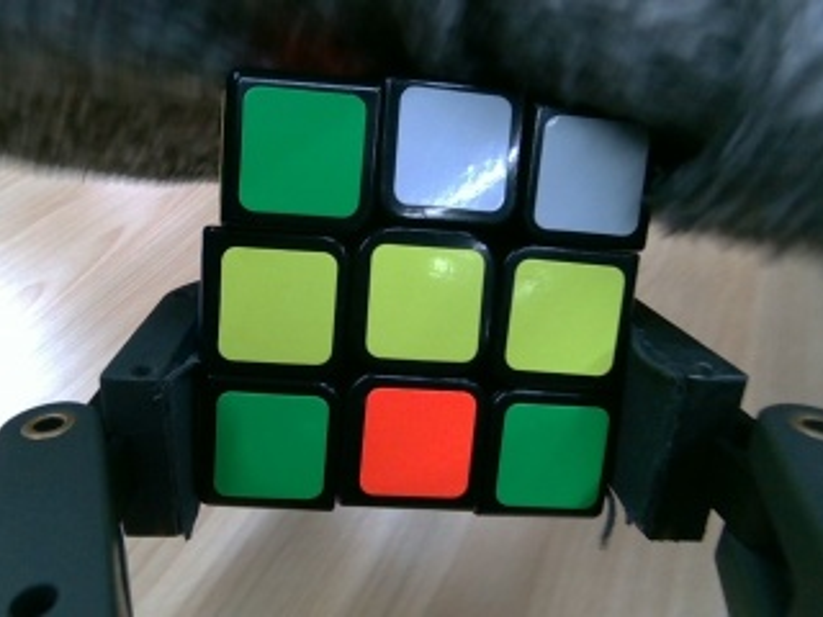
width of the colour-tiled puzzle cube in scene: 0.062m
